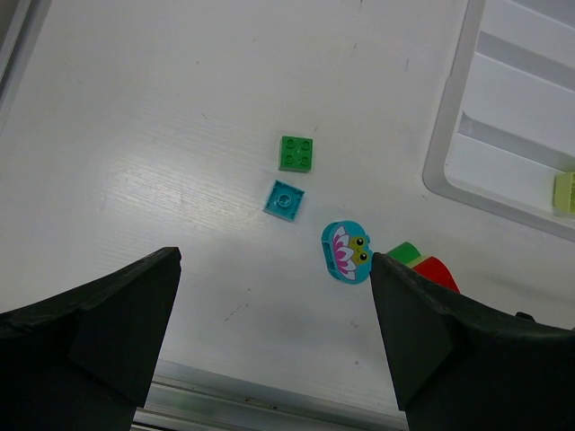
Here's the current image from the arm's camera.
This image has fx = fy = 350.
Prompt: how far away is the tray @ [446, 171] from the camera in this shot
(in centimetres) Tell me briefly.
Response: Depth: 35.4 cm.

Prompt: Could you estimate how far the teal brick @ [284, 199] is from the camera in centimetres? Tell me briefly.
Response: Estimated at 35.5 cm.

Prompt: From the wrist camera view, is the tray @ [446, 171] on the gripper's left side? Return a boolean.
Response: False

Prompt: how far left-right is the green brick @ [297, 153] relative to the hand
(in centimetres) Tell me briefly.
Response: 1.5 cm right to line up with the green brick @ [297, 153].

